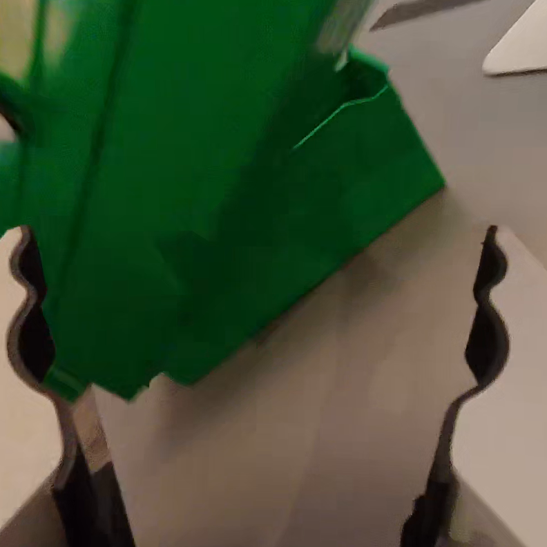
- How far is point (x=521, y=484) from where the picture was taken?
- Roughly 0.070 m
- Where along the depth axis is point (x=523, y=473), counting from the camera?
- Roughly 0.071 m
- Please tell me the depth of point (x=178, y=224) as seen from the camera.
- Roughly 0.196 m
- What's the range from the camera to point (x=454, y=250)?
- Roughly 0.360 m
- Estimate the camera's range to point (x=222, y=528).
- Roughly 0.335 m
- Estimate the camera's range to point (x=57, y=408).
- Roughly 0.079 m
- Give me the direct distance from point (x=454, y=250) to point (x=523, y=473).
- Roughly 0.304 m
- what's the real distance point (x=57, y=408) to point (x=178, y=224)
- Roughly 0.123 m
